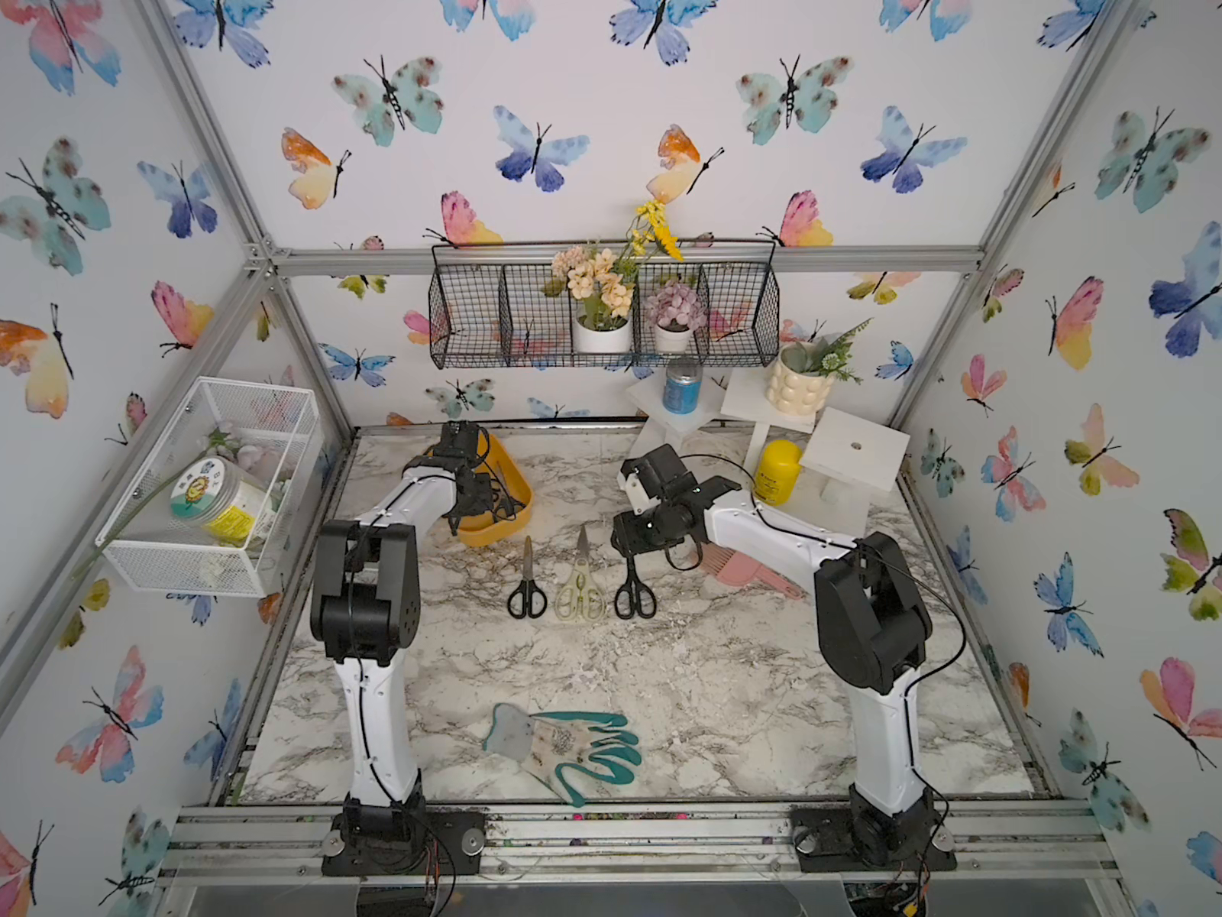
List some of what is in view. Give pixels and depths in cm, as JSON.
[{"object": "black handled scissors", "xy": [529, 597], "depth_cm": 98.3}, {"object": "all-black scissors", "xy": [632, 598], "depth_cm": 98.3}, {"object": "cream kitchen scissors", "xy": [581, 594], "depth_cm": 98.3}, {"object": "cream bubble pot plant", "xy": [799, 386], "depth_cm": 89.1}, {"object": "white pot purple flowers", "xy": [676, 311], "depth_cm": 89.8}, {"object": "grey teal work glove", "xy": [549, 743], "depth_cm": 82.1}]
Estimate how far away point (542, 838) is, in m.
0.76
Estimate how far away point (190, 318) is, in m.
0.82
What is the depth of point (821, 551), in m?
0.57
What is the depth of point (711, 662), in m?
0.92
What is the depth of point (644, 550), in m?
0.88
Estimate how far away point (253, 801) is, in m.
0.79
